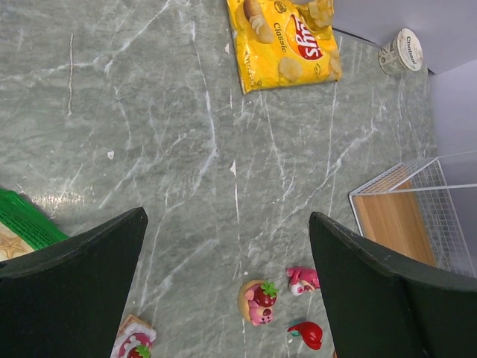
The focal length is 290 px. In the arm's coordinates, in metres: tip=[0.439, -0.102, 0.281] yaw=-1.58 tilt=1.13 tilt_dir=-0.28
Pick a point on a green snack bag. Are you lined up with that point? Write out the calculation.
Green snack bag: pixel (27, 231)
Going straight down, the gripper lands at: (133, 224)
Gap right in the picture ≈ -0.105 m
Gap up in the picture ≈ -0.010 m
Picture right, in the arm's axes = (cos(yaw), sin(yaw)) = (cos(-1.58), sin(-1.58)) = (-0.009, -1.000)
Picture up, in the arm's axes = (-sin(yaw), cos(yaw)) = (1.000, -0.009)
Move = gap right × picture right + gap up × picture up = -0.105 × (-0.009, -1.000) + (-0.010) × (1.000, -0.009) = (-0.009, 0.105) m
Goal = tip + move = (0.439, -0.102) + (-0.009, 0.105) = (0.430, 0.003) m
Distance to move = √((-0.009)² + 0.105²) = 0.105 m
Lined up (within 0.02 m)? 0.105 ≥ 0.02, so no
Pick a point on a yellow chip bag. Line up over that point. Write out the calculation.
Yellow chip bag: pixel (285, 44)
Going straight down, the gripper lands at: (133, 224)
Gap right in the picture ≈ 0.219 m
Gap up in the picture ≈ 0.312 m
Picture right, in the arm's axes = (cos(yaw), sin(yaw)) = (cos(-1.58), sin(-1.58)) = (-0.009, -1.000)
Picture up, in the arm's axes = (-sin(yaw), cos(yaw)) = (1.000, -0.009)
Move = gap right × picture right + gap up × picture up = 0.219 × (-0.009, -1.000) + 0.312 × (1.000, -0.009) = (0.310, -0.222) m
Goal = tip + move = (0.439, -0.102) + (0.310, -0.222) = (0.749, -0.324) m
Distance to move = √(0.310² + (-0.222)²) = 0.381 m
Lined up before the move (within 0.02 m)? 0.381 ≥ 0.02, so no
